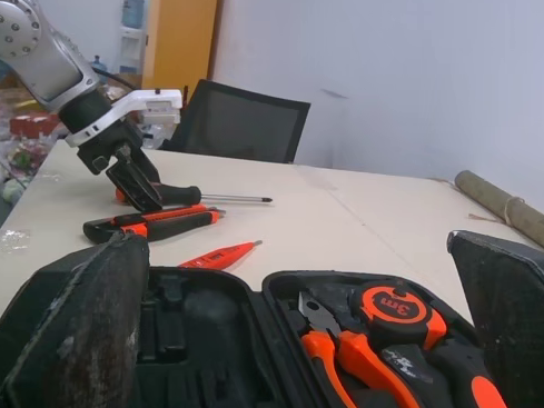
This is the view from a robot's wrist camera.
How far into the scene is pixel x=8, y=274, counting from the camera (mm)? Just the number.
326
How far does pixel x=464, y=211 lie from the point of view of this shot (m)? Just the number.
0.71
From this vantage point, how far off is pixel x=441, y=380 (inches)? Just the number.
10
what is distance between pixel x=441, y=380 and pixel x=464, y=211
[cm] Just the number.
52
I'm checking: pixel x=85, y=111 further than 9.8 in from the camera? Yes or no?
yes
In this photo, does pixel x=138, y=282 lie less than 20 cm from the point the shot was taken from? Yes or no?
yes
